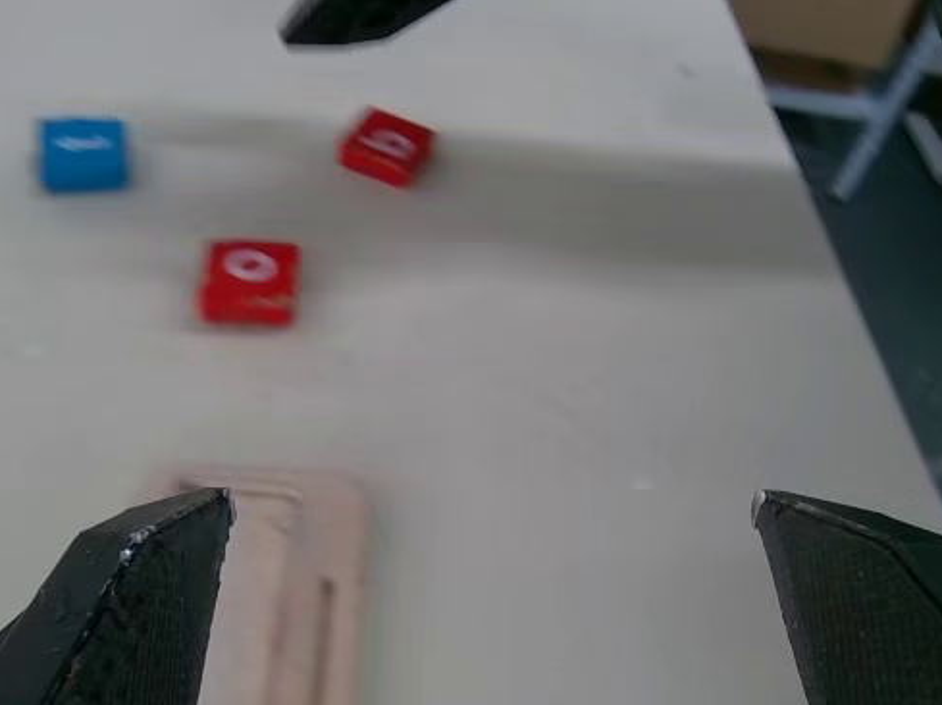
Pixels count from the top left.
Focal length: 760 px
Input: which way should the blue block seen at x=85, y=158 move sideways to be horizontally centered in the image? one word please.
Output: Right.
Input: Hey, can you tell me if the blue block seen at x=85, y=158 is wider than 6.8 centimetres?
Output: No.
